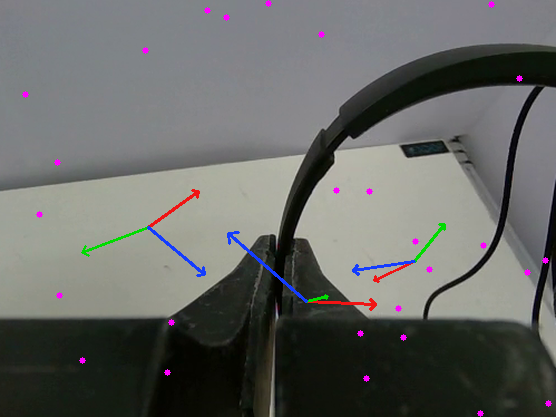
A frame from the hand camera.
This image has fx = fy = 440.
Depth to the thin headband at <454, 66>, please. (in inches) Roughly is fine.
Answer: Approximately 4 inches.
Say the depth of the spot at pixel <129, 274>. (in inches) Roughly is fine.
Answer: Approximately 24 inches.
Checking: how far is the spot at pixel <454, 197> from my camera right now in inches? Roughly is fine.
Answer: Approximately 32 inches.
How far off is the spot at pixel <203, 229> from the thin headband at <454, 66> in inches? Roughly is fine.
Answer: Approximately 24 inches.
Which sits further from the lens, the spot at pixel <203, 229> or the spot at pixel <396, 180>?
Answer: The spot at pixel <396, 180>.
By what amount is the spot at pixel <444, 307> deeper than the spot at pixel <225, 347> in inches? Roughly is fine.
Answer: Approximately 25 inches.
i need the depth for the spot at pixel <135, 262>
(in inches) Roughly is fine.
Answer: Approximately 25 inches.
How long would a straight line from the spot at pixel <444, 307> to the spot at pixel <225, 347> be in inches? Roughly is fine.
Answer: Approximately 27 inches.
